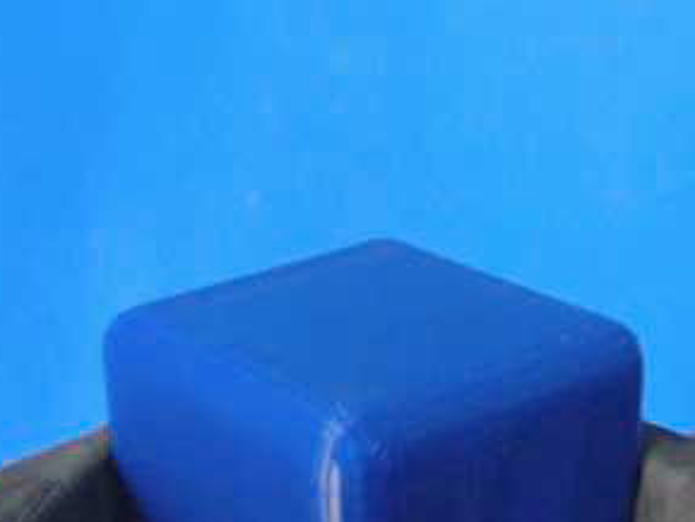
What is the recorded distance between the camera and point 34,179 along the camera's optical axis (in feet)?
1.03

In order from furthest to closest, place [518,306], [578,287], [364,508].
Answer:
1. [578,287]
2. [518,306]
3. [364,508]

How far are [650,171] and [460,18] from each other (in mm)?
51

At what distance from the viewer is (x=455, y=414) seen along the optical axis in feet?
0.39

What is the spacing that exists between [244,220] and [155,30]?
1.82 inches

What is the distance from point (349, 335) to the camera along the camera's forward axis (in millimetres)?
130

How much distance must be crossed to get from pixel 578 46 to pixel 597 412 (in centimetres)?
20.8

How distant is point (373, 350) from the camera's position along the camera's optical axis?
126mm

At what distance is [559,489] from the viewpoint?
0.13 meters

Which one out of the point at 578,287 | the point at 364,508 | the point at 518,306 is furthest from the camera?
the point at 578,287

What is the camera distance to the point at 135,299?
306mm

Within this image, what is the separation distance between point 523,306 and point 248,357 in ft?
0.09

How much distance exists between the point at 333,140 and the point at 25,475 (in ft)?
0.63

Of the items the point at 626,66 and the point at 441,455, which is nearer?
the point at 441,455

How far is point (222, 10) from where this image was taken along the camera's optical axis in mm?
329

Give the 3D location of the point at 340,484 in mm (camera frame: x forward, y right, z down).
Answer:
(113, -1, 16)

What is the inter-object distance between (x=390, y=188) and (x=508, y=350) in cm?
18.9

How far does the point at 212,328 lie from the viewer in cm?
13.3

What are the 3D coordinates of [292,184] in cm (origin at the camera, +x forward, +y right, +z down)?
(31.5, -1.1, -1.5)

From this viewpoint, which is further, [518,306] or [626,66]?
[626,66]

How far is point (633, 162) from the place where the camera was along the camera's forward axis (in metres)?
0.32

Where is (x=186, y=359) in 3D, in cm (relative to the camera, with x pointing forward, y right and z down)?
(12.8, -1.3, 0.8)

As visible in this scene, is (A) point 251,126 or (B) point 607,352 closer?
(B) point 607,352
